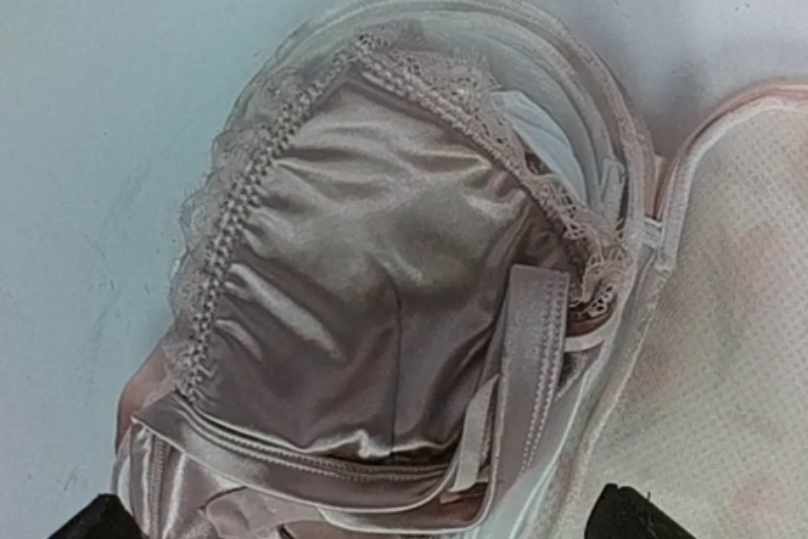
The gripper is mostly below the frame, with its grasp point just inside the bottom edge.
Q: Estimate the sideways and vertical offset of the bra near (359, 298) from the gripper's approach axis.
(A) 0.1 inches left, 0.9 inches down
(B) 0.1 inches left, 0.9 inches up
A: A
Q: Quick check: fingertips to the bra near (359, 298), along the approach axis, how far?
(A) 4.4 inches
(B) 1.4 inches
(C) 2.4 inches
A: A
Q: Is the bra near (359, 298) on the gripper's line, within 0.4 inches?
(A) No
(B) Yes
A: A
